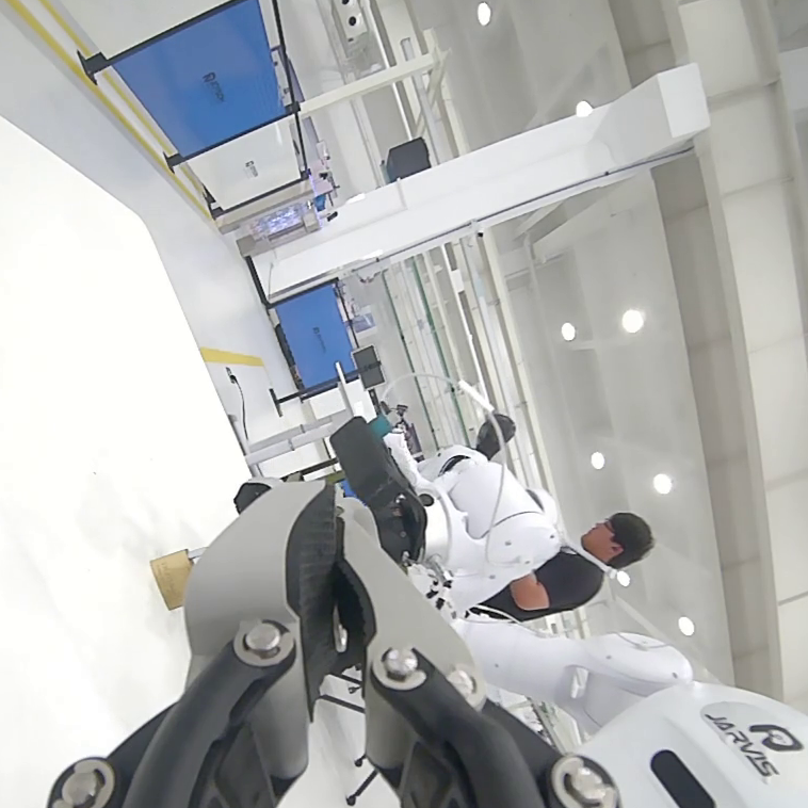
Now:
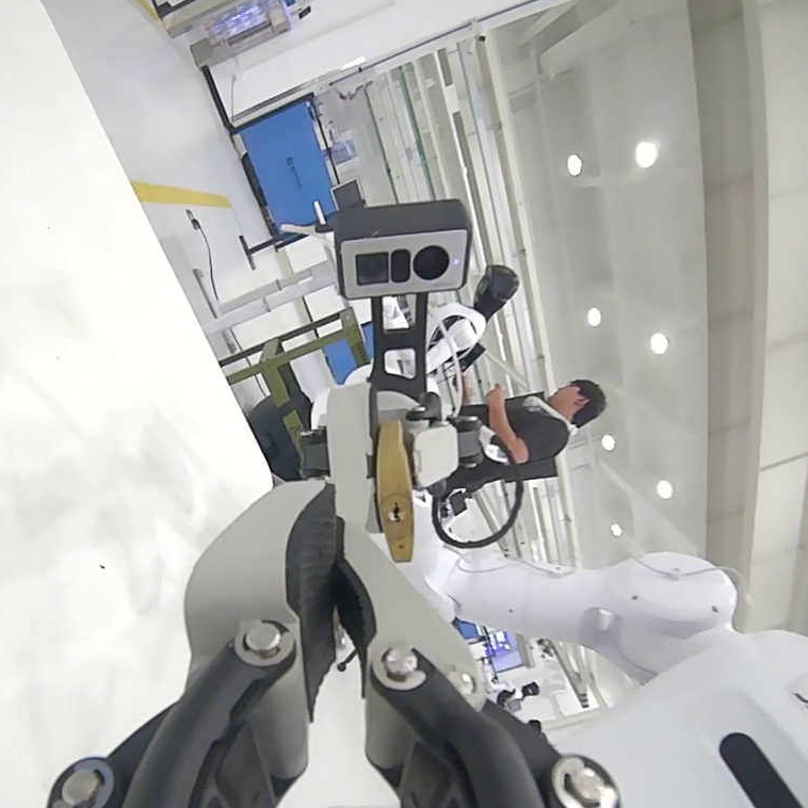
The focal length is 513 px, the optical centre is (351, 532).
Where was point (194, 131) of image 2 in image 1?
[236, 306]
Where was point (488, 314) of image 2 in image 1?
[491, 455]
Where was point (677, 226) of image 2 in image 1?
[665, 379]
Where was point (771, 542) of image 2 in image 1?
[799, 673]
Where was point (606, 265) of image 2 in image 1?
[604, 413]
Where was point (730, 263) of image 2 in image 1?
[718, 409]
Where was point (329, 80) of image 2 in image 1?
[352, 268]
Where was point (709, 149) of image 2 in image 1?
[686, 315]
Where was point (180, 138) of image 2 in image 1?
[229, 311]
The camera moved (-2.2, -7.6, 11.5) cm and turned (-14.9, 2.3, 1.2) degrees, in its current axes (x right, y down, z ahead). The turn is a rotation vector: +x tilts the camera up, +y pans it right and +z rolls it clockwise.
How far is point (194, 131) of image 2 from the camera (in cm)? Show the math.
Same point in image 1: (236, 306)
Lens distortion: too large to triangulate
Depth ≈ 386.2 cm
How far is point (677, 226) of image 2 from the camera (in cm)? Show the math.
Same point in image 1: (665, 379)
Lens distortion: too large to triangulate
Depth ≈ 368.8 cm
